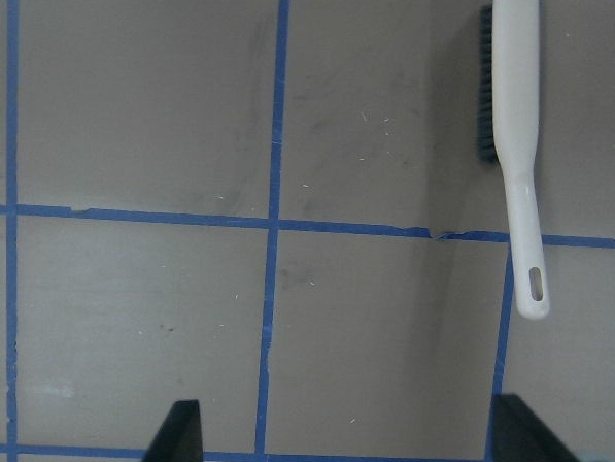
### If you measured straight from pixel column 207, row 355 to pixel column 134, row 254 with a ruler, what would you get? Use cm. Format: JSON
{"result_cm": 12.1}

### If you measured straight from pixel column 369, row 22 to pixel column 203, row 61 with a ruler, what would you get? Use cm. Format: JSON
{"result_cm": 15.7}

### If you measured straight from pixel column 72, row 307 to pixel column 319, row 254 with a ruler, what would you get? Use cm. Format: JSON
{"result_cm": 24.3}

### What's the camera's distance to pixel column 470, row 265? Use cm. Format: JSON
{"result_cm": 47.3}

### What's the depth to pixel column 72, row 307? Use cm. Format: JSON
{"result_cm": 45.7}

